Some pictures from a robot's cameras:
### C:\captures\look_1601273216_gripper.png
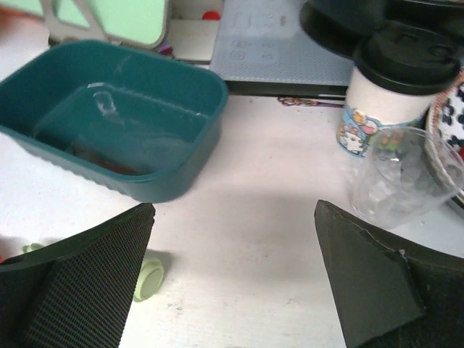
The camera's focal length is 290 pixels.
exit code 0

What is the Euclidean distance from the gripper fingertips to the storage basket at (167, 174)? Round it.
0.11 metres

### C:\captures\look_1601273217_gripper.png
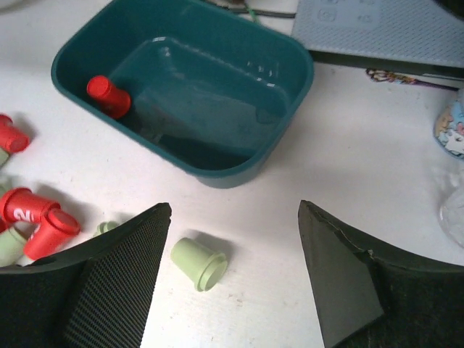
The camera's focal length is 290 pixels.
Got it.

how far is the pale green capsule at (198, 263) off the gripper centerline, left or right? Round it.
0.02 metres left

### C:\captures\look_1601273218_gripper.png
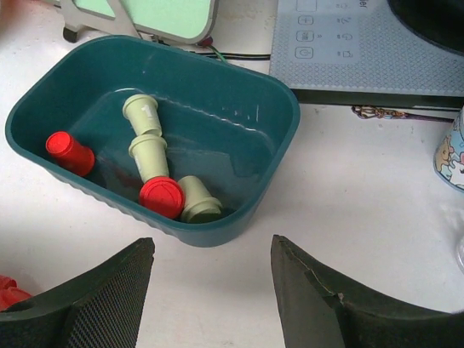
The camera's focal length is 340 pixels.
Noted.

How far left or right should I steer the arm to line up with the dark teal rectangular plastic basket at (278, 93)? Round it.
0.06 metres right

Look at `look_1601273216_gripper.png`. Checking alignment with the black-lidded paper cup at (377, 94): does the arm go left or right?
right

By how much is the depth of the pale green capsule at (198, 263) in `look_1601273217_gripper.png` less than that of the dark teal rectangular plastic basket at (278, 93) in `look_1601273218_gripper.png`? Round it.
0.06 metres

